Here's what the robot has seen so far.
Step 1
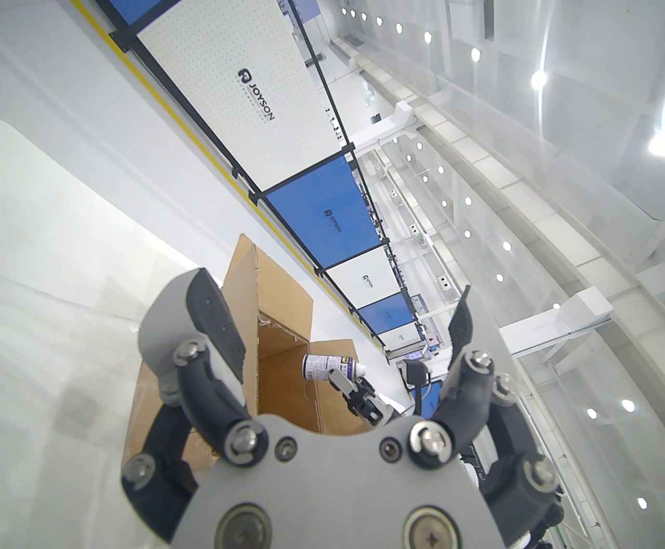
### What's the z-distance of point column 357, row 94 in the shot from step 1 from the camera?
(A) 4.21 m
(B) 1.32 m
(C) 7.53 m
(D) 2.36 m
(C) 7.53 m

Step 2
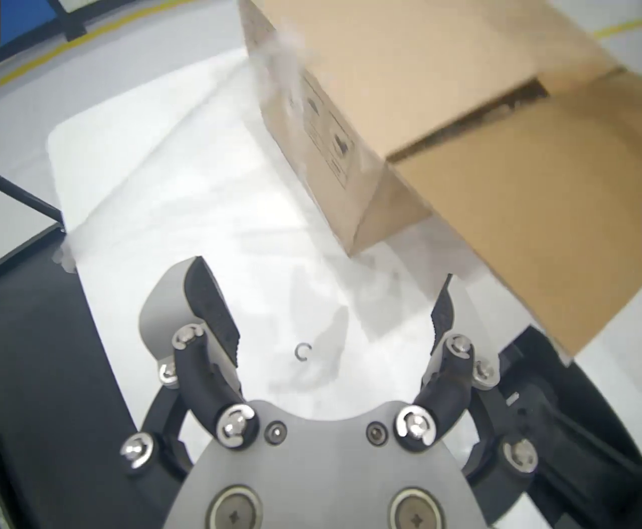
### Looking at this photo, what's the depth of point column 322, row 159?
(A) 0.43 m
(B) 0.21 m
(B) 0.21 m

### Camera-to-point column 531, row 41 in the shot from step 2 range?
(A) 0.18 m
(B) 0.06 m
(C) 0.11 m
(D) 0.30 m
(A) 0.18 m

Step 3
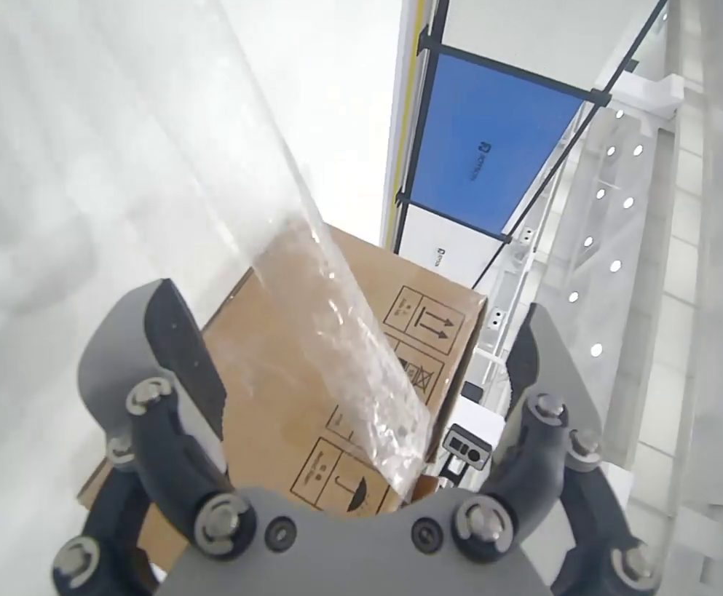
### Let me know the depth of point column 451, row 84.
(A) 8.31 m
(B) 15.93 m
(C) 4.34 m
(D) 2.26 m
(D) 2.26 m

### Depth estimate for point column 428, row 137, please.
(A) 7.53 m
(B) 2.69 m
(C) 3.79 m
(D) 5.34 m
(B) 2.69 m

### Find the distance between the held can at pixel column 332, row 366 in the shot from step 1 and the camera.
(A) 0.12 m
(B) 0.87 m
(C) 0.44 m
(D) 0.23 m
(C) 0.44 m

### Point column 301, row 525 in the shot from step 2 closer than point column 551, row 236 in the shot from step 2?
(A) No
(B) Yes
(B) Yes

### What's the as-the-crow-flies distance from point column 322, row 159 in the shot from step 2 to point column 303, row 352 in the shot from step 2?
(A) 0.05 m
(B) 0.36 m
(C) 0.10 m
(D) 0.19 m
(D) 0.19 m

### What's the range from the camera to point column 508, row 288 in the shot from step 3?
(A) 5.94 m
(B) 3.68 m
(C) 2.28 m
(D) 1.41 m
(A) 5.94 m

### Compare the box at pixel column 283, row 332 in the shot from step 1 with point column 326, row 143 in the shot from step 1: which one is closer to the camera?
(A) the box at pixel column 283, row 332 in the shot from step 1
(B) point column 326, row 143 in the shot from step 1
(A) the box at pixel column 283, row 332 in the shot from step 1

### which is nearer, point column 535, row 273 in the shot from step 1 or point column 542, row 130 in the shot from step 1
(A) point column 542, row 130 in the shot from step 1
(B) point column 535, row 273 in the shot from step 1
(A) point column 542, row 130 in the shot from step 1

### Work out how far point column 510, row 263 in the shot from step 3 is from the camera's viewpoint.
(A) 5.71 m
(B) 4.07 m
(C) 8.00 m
(A) 5.71 m

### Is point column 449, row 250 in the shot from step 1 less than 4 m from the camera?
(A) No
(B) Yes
(A) No

